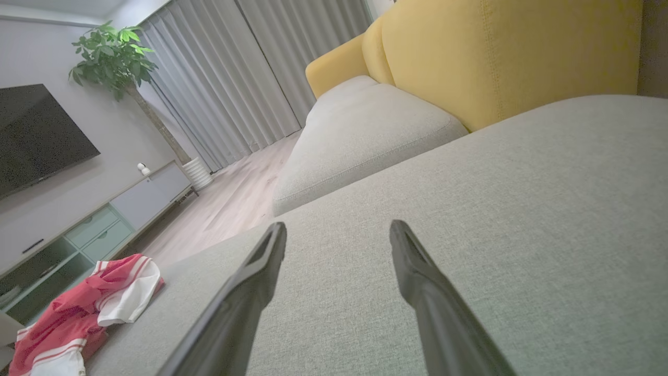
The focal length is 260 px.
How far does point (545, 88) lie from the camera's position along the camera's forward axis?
0.493m

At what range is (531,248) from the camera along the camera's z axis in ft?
0.673

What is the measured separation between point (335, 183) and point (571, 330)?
0.565 m

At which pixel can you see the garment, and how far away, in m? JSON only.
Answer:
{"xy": [83, 318], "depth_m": 0.394}

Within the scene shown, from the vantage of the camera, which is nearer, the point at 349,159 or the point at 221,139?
the point at 349,159

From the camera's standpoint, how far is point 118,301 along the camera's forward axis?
0.417 metres

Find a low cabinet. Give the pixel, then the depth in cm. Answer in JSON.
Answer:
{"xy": [104, 219], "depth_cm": 200.9}

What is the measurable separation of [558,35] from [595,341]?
55.8 cm

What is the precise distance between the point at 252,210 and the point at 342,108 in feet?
3.179

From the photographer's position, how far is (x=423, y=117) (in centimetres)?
68.9

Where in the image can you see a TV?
(37,136)

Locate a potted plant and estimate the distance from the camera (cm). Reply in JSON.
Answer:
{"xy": [120, 57], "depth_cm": 267.7}

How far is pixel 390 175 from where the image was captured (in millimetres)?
422

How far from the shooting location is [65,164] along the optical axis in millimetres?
2110

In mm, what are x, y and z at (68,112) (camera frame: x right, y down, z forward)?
(-2554, -933, 2354)

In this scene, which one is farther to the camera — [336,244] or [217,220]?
[217,220]

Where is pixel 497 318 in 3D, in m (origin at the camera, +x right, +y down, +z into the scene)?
(0.114, 0.076, 0.177)

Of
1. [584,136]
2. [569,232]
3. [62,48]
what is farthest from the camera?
[62,48]

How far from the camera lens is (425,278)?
7.8 cm

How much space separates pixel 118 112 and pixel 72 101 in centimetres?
47.9

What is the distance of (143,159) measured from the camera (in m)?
2.998
